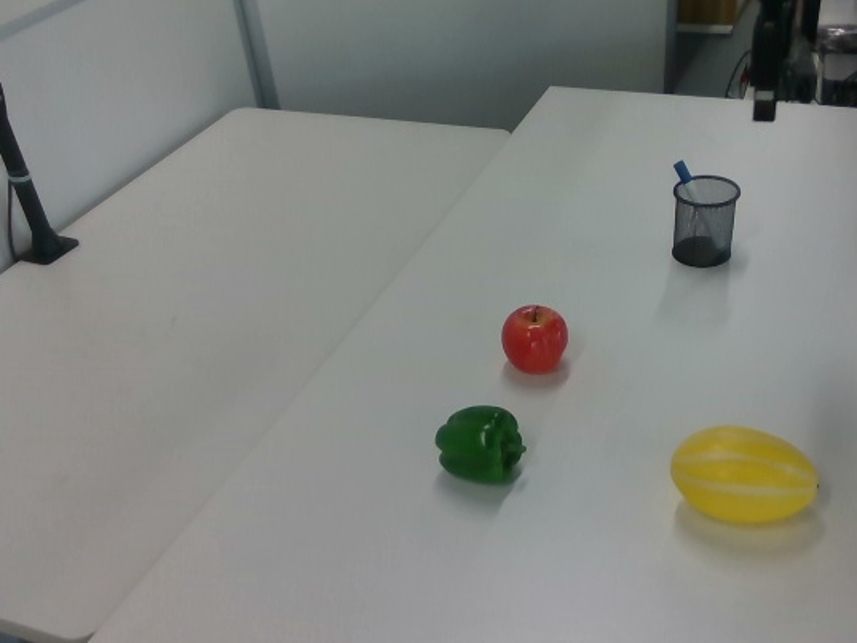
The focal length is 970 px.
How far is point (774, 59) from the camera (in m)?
0.90
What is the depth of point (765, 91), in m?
0.93
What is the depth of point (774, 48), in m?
0.89
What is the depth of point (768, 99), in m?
0.94
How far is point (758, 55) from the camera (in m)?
0.90
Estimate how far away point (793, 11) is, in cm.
94.2
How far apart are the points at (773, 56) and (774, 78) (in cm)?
2.1
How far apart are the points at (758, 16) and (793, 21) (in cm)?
3.3
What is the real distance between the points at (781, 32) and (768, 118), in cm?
9.2
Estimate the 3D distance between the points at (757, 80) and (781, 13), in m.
0.06
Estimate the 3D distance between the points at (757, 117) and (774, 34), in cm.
9.0
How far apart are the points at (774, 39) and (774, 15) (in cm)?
3.4
